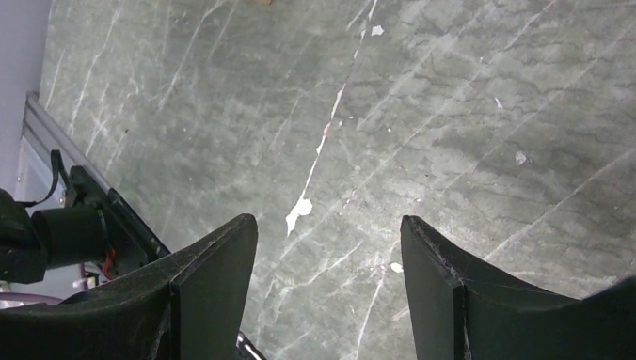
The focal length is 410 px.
Query: the grey marbled table near (548, 91) further from lens than the surface at (231, 7)
Result: No.
Query: In terms of distance to the camera, which is greater: the surface at (578, 10) or the surface at (370, 277)?
Result: surface at (370, 277)
Query: What's the range from the camera to the surface at (634, 139) in meters? Leave out the unit.
Result: 0.163
Query: The surface at (376, 134) — depth in meters? Leave out the unit.
Result: 0.246
Query: Find the depth of the surface at (262, 311). [meters] Leave out the unit.
Result: 0.321
